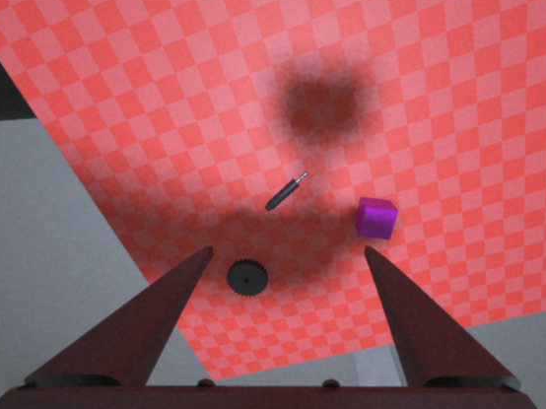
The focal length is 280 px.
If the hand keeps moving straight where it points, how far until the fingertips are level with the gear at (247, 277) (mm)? 107 millimetres
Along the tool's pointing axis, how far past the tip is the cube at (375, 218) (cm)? 8.8 centimetres
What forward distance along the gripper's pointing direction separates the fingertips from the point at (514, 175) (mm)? 117 millimetres
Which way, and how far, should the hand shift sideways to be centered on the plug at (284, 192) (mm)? left by 10 millimetres
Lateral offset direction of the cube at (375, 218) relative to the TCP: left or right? right
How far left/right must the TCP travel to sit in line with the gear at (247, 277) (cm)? left by 5.3 centimetres
